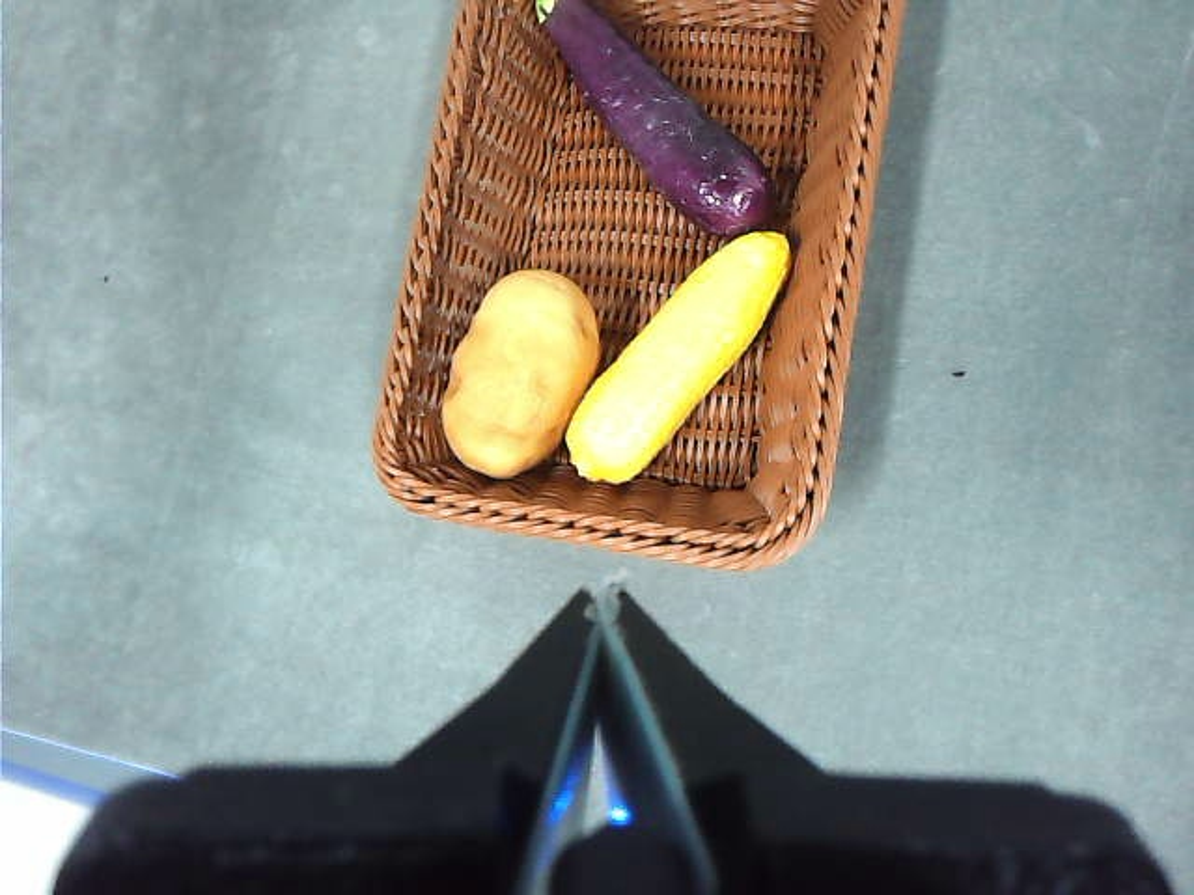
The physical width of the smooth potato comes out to six centimetres.
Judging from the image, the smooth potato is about nine centimetres long.
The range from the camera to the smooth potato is thirty-five centimetres.
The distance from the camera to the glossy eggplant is thirty-seven centimetres.
